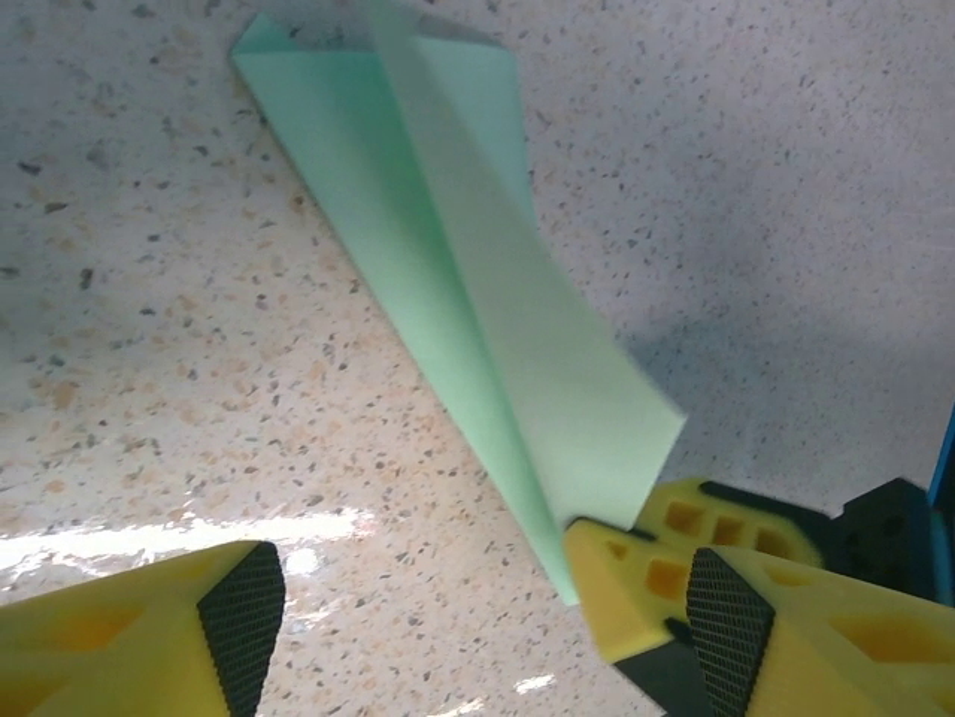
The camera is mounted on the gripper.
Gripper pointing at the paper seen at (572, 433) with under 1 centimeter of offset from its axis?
No.

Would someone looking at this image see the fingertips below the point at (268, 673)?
No.

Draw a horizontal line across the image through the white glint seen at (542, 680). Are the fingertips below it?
No.

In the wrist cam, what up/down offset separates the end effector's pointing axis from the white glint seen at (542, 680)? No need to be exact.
Down by 15 centimeters.

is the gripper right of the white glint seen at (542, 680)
No.

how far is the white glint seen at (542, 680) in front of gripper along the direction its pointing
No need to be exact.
Around 8 centimeters.

